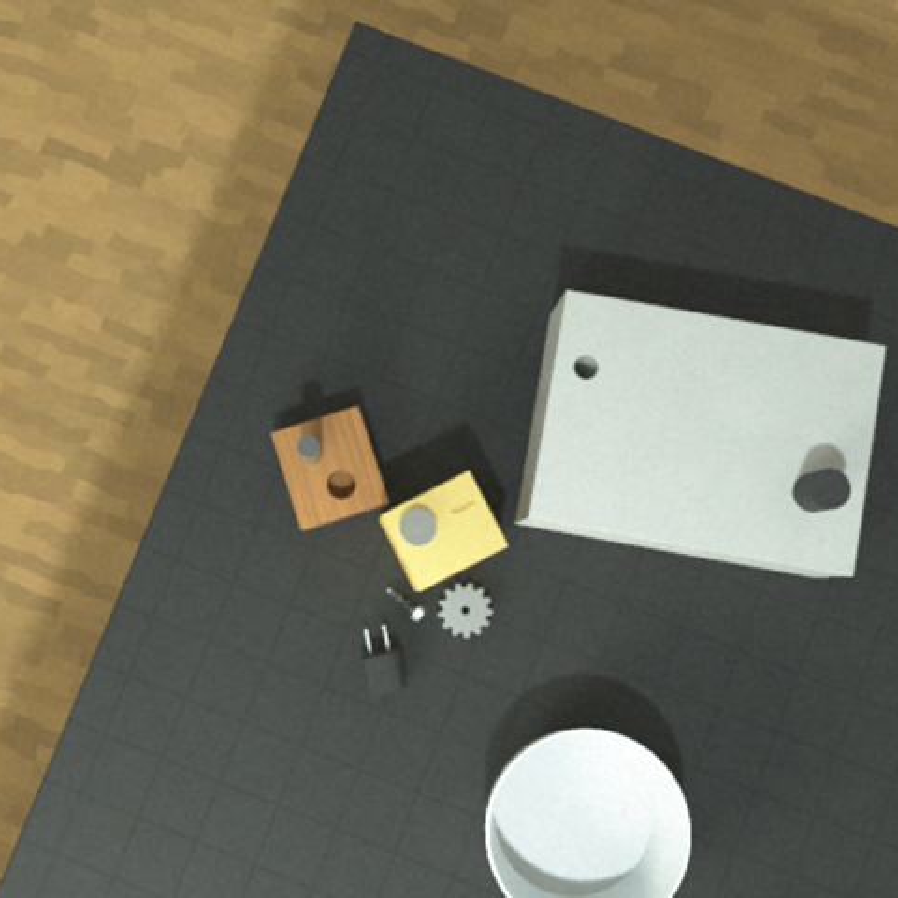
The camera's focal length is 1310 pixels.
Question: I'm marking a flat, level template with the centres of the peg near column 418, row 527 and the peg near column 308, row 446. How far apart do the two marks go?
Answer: 0.088 m

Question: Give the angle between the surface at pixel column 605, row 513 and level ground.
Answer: 0 deg

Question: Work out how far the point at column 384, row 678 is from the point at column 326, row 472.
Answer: 0.146 m

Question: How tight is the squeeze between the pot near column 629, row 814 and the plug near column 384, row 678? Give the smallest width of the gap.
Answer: 0.085 m

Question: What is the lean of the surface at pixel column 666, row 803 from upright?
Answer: 9 deg

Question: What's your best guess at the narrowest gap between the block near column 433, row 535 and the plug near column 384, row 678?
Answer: 0.032 m

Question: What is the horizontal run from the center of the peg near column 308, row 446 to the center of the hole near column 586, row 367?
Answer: 0.189 m

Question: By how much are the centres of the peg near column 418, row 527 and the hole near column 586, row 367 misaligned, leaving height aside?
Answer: 0.153 m

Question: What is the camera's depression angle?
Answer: 83 deg

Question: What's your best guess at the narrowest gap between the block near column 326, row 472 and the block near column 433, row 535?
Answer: 0.008 m

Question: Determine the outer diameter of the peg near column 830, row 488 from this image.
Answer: 0.026 m

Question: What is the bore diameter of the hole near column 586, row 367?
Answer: 0.016 m

